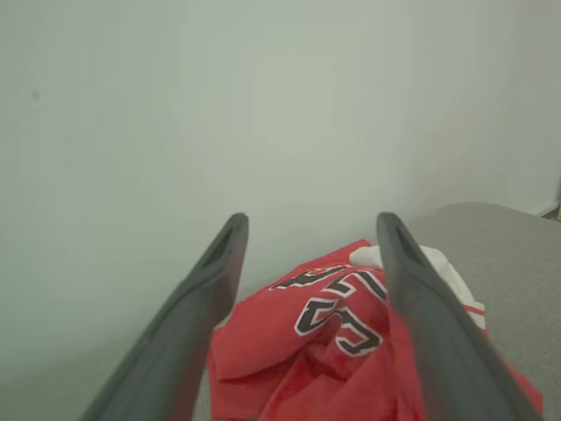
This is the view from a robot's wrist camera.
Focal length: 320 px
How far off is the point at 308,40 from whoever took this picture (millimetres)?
510
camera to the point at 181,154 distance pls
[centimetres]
47.3
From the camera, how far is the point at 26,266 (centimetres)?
42.6
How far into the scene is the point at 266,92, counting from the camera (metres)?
0.502
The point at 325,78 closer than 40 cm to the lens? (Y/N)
N
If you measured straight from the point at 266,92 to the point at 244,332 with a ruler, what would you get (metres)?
0.380
